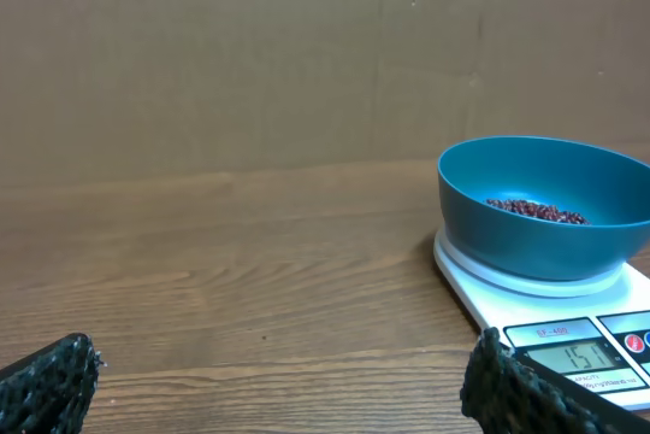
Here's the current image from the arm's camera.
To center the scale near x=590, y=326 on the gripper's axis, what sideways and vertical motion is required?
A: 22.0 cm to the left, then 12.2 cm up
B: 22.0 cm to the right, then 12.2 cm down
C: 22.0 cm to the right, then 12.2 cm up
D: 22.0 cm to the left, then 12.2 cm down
B: 22.0 cm to the right, then 12.2 cm down
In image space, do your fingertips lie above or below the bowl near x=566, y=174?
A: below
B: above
A: below
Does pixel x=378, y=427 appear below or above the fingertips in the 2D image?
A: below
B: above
A: below
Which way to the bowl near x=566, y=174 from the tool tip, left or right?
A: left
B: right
B: right
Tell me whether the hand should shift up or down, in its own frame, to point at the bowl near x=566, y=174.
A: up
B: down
B: down
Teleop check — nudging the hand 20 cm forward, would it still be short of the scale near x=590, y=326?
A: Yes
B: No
B: No
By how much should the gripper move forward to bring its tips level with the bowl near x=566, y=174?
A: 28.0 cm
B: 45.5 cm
A: 28.0 cm
